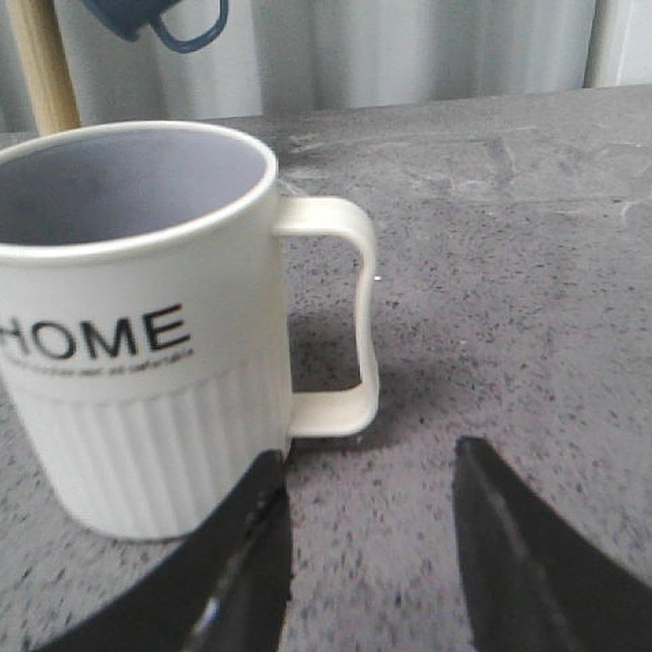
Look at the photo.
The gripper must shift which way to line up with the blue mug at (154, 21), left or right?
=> left
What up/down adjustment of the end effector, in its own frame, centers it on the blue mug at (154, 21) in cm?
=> up by 9
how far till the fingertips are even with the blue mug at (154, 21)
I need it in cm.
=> 26
